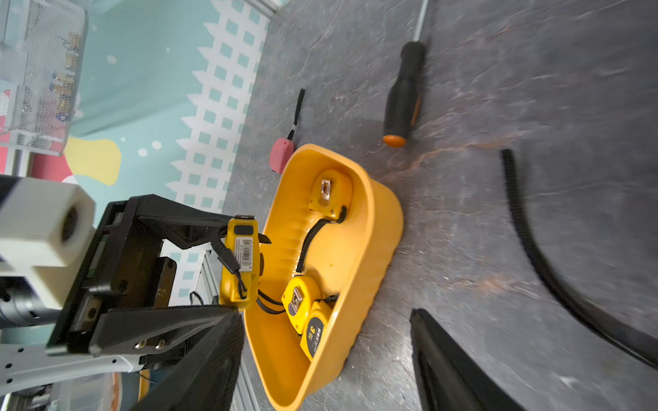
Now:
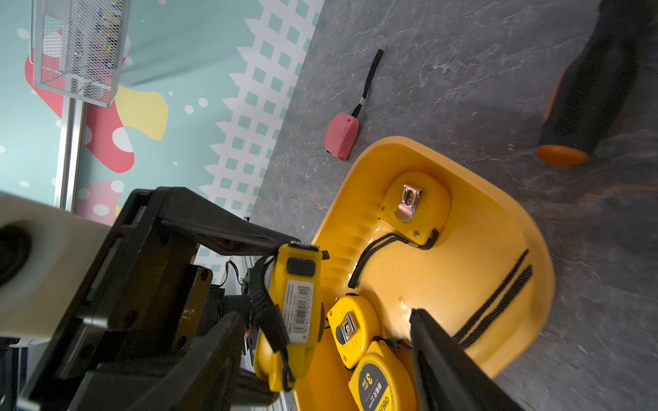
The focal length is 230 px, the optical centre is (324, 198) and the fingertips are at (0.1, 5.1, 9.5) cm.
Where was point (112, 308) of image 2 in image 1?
[112, 276]
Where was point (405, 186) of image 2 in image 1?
[322, 181]
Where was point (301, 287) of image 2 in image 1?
[245, 240]
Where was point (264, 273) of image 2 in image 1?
[220, 238]
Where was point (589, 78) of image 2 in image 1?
[395, 96]
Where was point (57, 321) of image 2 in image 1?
[66, 294]
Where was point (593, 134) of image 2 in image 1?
[401, 126]
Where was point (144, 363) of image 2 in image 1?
[140, 308]
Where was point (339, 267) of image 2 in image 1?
[288, 257]
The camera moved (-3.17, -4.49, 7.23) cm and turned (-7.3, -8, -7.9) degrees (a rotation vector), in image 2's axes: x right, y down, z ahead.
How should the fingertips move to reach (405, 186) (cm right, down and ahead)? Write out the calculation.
Same point in image 1: (322, 181)
Lens distortion: small
Without the rotation = (322, 181) rotated by (7.3, 8, 7.9) degrees = (359, 153)
Parallax in x = 359 - 405 = -46 px
Pixels from centre = 359 - 324 = 35 px
Depth = (focal length * move right - pixels from centre * move ahead) / parallax = (230 * (-3.17) - 35 * 7.23) / (-46) = (-729.1 - 253.05) / (-46) = -982.15 / (-46) = 21.4 cm
Right of the camera = (x - centre x) * depth / focal length = (405 - 324) * 21.4 / 230 = 7.5 cm
Down from the camera = (y - centre y) * depth / focal length = (186 - 198) * 21.4 / 230 = -1.1 cm
From the fingertips = (right, down, depth) - fingertips = (7.5, -1.1, 21.4) - (0.1, 5.1, 9.5) = (7.4, -6.2, 11.9) cm
Between the fingers? no
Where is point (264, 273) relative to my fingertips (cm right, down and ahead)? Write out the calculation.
Same point in image 1: (220, 238)
Lens distortion: small
Without the rotation = (220, 238) rotated by (7.3, 8, 7.9) degrees = (255, 195)
Parallax in y = 195 - 273 = -78 px
Pixels from centre = 195 - 198 = -3 px
Depth = (focal length * move down - pixels from centre * move ahead) / parallax = (230 * (-4.49) - (-3) * 7.23) / (-78) = (-1032.7 - (-21.69)) / (-78) = -1011.01 / (-78) = 13.0 cm
Right of the camera ≈ -3.4 cm
Down from the camera ≈ 3.9 cm
From the fingertips = (right, down, depth) - fingertips = (-3.4, 3.9, 13.0) - (0.1, 5.1, 9.5) = (-3.5, -1.2, 3.5) cm
Between the fingers? no
